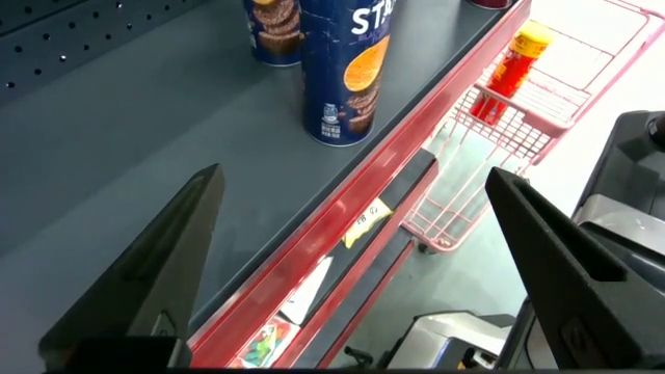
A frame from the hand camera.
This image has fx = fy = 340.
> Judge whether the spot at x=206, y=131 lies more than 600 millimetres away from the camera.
No.
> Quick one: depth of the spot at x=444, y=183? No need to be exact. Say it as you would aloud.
One thousand four hundred twelve millimetres.
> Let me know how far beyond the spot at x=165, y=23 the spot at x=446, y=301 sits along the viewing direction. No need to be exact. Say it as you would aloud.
Eight hundred sixteen millimetres.
